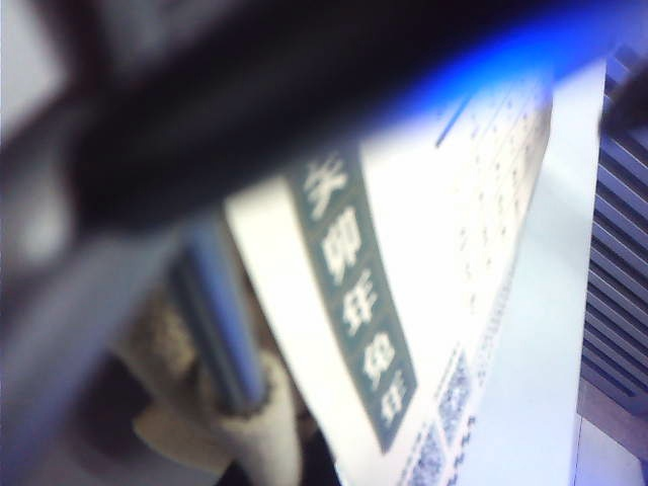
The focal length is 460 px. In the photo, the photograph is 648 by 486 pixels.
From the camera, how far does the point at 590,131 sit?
36.7 centimetres

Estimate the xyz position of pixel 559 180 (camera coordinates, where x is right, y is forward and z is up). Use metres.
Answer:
(0.153, 0.312, 0.043)

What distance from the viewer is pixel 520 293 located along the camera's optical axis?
0.245m

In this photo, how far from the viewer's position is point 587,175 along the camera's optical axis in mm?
332

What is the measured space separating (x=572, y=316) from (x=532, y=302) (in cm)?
2.9

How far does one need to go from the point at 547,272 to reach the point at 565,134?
0.139 metres

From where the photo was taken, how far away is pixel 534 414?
0.211m

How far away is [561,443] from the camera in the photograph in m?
0.210

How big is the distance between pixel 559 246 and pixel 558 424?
10.9cm

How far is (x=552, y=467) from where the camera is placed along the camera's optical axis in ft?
0.661

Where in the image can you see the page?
(446, 263)

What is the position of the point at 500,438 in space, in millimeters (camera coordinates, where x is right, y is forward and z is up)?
(71, 197, -83)

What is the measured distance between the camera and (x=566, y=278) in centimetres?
26.7

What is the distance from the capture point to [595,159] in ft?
1.146

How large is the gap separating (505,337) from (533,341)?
1.7cm
